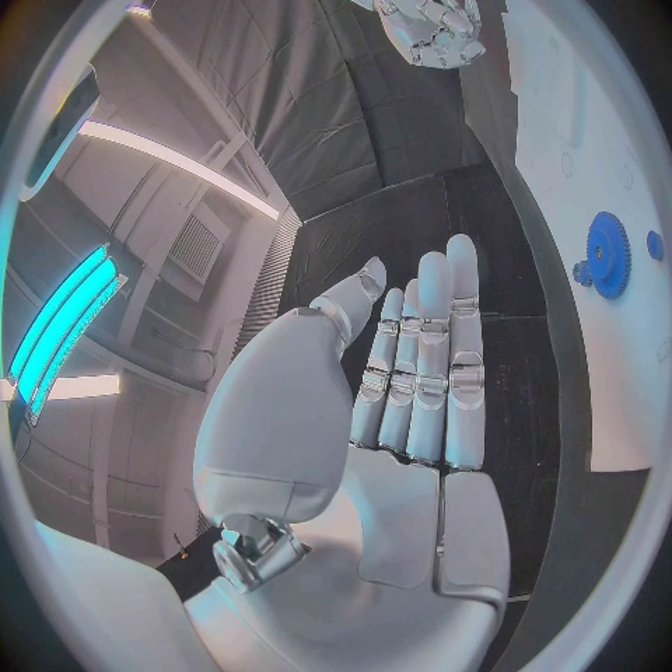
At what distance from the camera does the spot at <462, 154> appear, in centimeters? 78.6 cm.
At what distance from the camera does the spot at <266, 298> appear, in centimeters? 143.5 cm.
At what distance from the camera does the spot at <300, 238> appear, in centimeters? 148.2 cm.
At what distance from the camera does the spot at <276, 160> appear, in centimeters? 115.2 cm.
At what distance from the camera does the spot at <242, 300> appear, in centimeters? 178.3 cm.
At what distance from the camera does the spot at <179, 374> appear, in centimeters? 136.3 cm.
